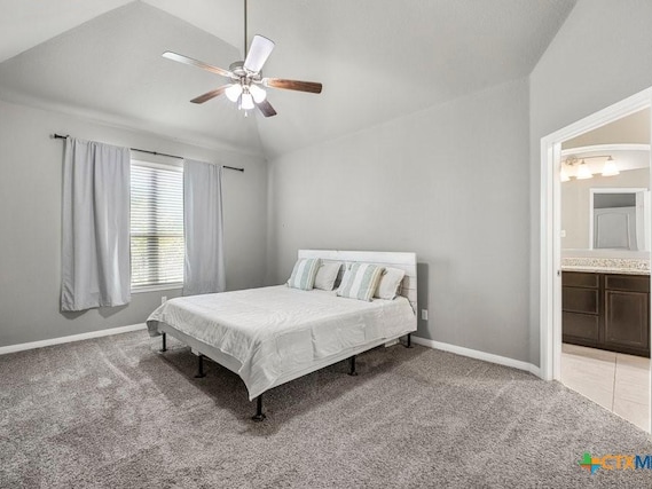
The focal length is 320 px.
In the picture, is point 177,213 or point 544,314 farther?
point 177,213

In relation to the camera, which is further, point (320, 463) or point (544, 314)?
point (544, 314)

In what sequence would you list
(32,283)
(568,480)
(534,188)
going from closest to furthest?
(568,480)
(534,188)
(32,283)

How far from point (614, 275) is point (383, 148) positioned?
2.96 metres

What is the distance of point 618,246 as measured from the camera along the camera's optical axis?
3.93 m

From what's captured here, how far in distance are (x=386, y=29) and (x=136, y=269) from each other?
166 inches

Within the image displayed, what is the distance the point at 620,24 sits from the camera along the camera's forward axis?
2098 millimetres

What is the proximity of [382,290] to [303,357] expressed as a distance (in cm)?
143

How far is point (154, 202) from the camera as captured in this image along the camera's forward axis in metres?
4.58

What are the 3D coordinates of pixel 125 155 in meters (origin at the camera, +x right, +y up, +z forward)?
(-2.68, 1.19, 4.21)

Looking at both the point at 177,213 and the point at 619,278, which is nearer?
the point at 619,278

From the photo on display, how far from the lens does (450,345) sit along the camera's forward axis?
359 centimetres

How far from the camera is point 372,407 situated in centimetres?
238

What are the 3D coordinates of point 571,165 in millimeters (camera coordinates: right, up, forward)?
(3147, 1017, 4200)

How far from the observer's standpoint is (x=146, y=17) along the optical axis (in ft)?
10.3

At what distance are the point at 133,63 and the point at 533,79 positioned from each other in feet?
13.5

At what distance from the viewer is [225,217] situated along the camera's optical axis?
532cm

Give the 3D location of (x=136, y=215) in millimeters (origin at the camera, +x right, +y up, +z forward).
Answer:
(-2651, 401, 4420)

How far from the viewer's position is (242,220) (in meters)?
5.56

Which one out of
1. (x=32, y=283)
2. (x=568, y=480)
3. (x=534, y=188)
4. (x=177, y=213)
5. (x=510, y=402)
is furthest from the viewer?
(x=177, y=213)

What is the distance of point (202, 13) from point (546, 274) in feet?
13.4

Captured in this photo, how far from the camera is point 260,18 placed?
10.6ft

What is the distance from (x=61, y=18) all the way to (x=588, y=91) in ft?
13.9
